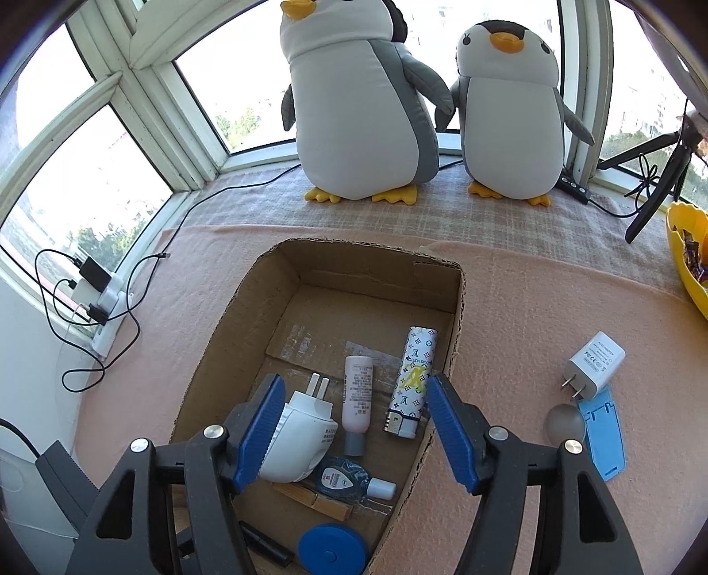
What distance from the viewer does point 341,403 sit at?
202mm

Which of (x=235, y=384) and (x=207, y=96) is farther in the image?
(x=207, y=96)

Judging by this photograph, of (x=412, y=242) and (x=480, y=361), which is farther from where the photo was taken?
(x=412, y=242)

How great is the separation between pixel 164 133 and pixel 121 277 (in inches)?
12.05

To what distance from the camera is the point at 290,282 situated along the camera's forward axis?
0.854ft

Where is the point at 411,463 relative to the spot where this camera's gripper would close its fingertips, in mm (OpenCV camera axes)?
(38, 72, 38)

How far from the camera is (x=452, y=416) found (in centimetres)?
8.2

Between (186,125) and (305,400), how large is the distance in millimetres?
582

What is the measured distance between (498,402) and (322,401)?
12.8 cm

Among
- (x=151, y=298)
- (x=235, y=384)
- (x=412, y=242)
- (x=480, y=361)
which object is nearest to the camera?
(x=480, y=361)

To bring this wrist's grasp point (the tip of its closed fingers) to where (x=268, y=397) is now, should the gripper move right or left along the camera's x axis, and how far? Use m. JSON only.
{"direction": "left", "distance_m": 0.033}

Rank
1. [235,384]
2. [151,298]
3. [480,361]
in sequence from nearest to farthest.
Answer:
[480,361], [235,384], [151,298]

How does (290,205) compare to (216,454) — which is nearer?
(216,454)

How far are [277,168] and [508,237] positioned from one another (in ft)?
1.315

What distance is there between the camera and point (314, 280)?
0.854ft

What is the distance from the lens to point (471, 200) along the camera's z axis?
28.3cm

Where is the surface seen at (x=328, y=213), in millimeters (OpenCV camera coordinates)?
(-35, -119, 330)

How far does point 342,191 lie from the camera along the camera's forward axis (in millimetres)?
314

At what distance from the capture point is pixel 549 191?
262mm

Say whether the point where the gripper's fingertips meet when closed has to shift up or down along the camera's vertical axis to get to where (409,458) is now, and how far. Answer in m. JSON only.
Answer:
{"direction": "down", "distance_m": 0.069}

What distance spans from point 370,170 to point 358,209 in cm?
5.4

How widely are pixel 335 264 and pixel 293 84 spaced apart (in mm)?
223

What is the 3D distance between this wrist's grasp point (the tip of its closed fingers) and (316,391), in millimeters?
96

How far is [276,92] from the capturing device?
1.161 feet

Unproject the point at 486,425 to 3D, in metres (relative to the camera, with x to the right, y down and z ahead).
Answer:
(0.043, 0.039, 0.077)

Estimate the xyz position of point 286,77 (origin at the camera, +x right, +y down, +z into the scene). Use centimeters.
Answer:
(-11.6, -38.3, 32.4)

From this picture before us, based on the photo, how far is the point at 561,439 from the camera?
0.143m
